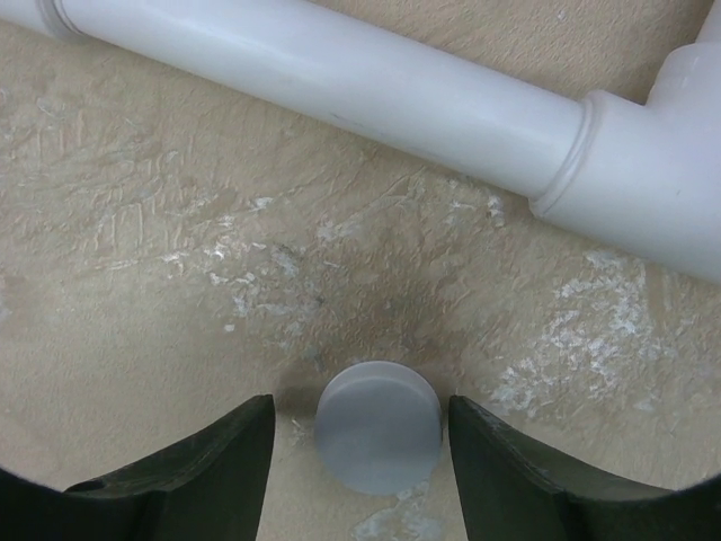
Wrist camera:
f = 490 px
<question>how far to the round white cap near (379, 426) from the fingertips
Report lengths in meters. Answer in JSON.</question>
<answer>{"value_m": 0.010}</answer>
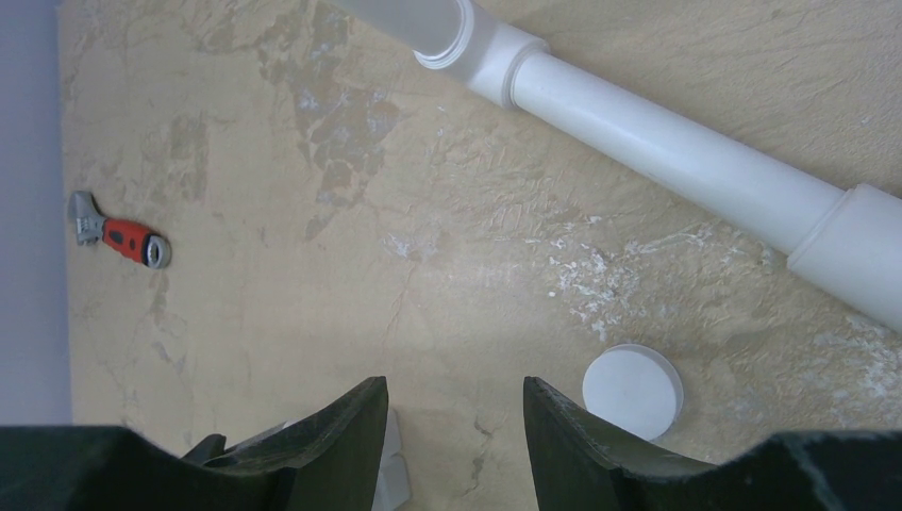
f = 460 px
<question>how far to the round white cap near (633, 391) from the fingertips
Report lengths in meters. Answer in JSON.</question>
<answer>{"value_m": 0.089}</answer>
